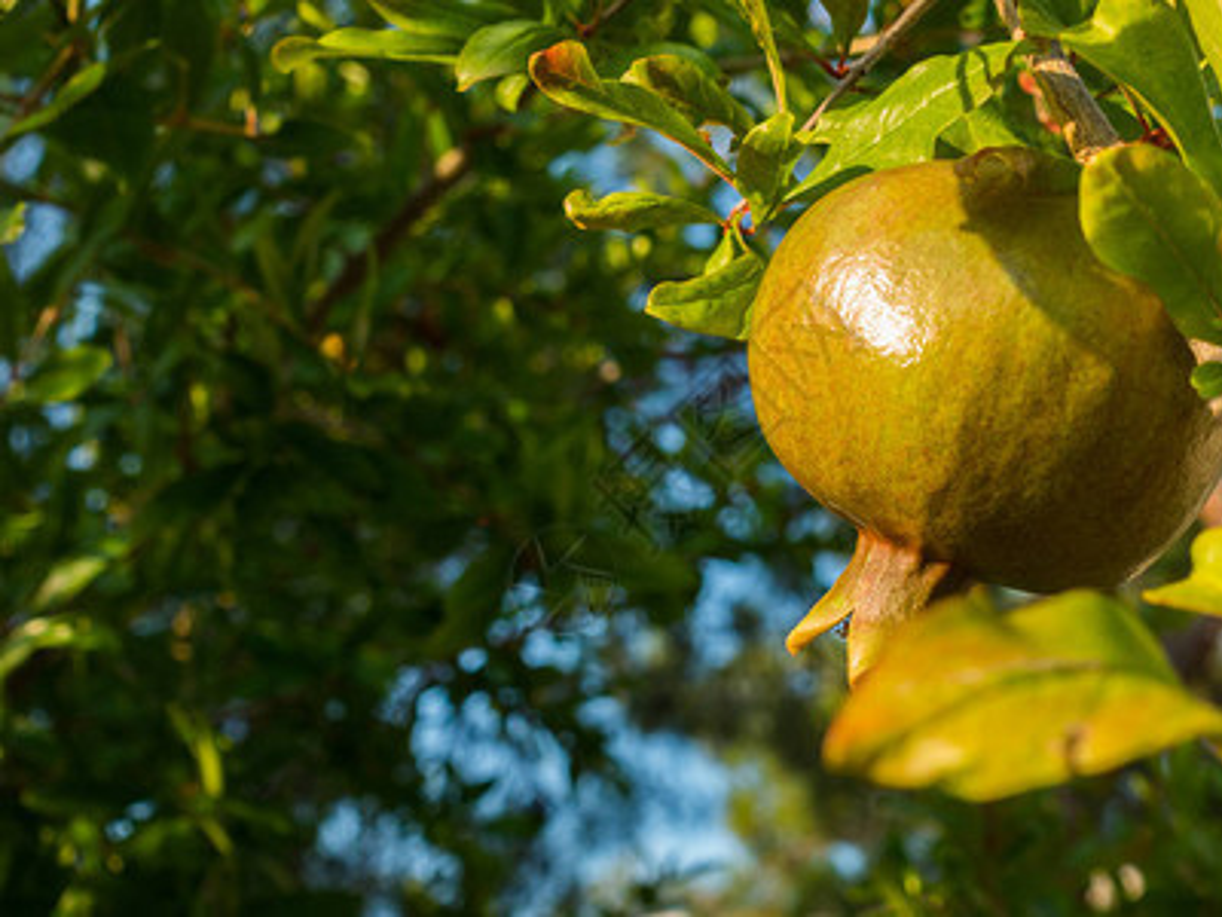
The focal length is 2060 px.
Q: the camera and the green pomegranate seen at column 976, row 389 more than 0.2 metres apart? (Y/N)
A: Y
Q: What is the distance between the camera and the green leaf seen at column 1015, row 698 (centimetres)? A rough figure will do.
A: 26 centimetres
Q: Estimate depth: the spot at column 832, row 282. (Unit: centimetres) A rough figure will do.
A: 37 centimetres
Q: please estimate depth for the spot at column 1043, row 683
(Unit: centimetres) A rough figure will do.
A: 26 centimetres
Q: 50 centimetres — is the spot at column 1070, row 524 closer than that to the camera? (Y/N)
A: Y
